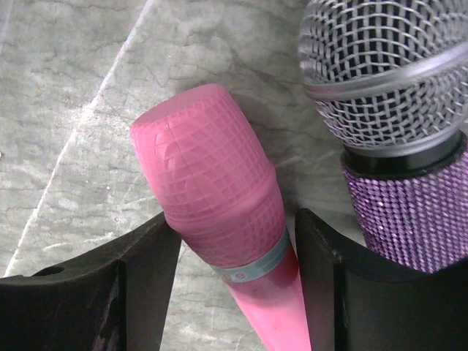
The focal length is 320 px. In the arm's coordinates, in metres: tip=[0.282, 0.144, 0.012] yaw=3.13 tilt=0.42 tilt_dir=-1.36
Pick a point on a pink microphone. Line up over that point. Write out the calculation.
Pink microphone: pixel (208, 167)
Going straight down, the gripper lands at: (239, 213)
Offset right in the picture ≈ -0.004 m
Offset up in the picture ≈ 0.039 m
Picture right, in the arm's axes = (cos(yaw), sin(yaw)) = (cos(3.13), sin(3.13)) = (-1.000, 0.012)
Picture up, in the arm's axes = (-sin(yaw), cos(yaw)) = (-0.012, -1.000)
Move = offset right × picture right + offset up × picture up = -0.004 × (-1.000, 0.012) + 0.039 × (-0.012, -1.000) = (0.004, -0.039) m
New position = tip + move = (0.282, 0.144) + (0.004, -0.039) = (0.286, 0.105) m
Distance to move = √(0.004² + (-0.039)²) = 0.039 m
Lined up to begin with (within 0.02 m)? 0.039 ≥ 0.02, so no
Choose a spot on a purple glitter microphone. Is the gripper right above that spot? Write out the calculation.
Purple glitter microphone: pixel (390, 55)
Going straight down, the gripper lands at: (239, 213)
Offset right in the picture ≈ 0.044 m
Offset up in the picture ≈ 0.075 m
Picture right, in the arm's axes = (cos(yaw), sin(yaw)) = (cos(3.13), sin(3.13)) = (-1.000, 0.012)
Picture up, in the arm's axes = (-sin(yaw), cos(yaw)) = (-0.012, -1.000)
Move = offset right × picture right + offset up × picture up = 0.044 × (-1.000, 0.012) + 0.075 × (-0.012, -1.000) = (-0.045, -0.074) m
New position = tip + move = (0.282, 0.144) + (-0.045, -0.074) = (0.237, 0.070) m
Distance to move = √((-0.045)² + (-0.074)²) = 0.087 m
Lined up (within 0.02 m)? 0.087 ≥ 0.02, so no
